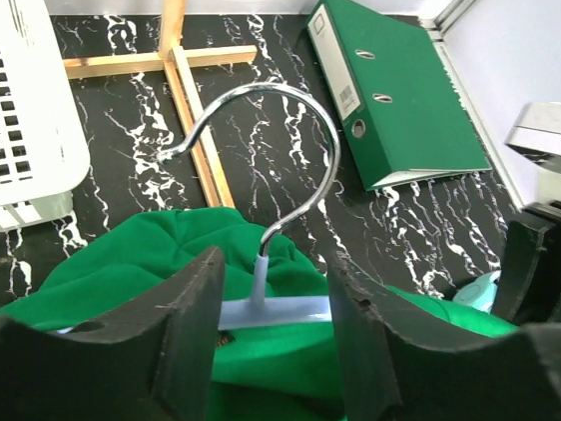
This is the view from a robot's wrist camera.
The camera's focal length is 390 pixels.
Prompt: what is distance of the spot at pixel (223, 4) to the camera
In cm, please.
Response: Around 60.3 cm.

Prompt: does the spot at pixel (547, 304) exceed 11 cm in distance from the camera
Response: yes

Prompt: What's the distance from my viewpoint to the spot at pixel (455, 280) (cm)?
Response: About 59.6 cm.

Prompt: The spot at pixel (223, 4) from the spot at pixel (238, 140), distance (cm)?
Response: Roughly 23.0 cm in a straight line.

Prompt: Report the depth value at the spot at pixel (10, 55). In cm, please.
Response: The depth is 46.6 cm.

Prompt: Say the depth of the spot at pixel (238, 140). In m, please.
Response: Maybe 0.550 m.

